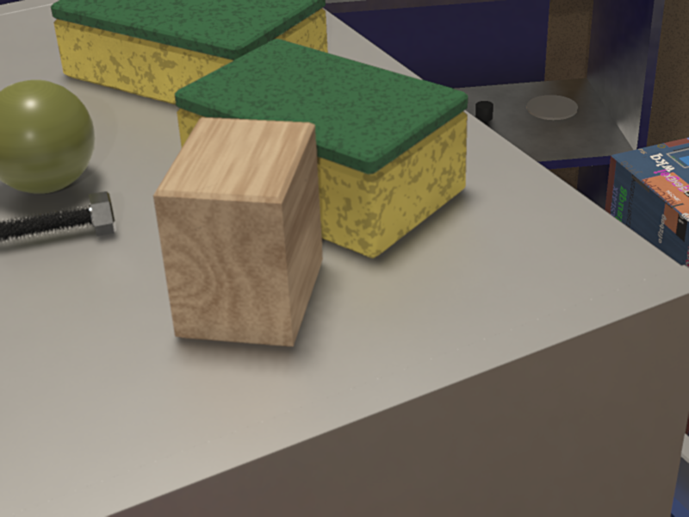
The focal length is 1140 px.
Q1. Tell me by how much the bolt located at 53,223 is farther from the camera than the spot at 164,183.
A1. 0.067 m

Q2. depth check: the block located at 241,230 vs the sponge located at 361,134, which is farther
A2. The sponge

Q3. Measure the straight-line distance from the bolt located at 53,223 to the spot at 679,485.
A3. 0.328 m

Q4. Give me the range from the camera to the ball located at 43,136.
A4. 0.382 m

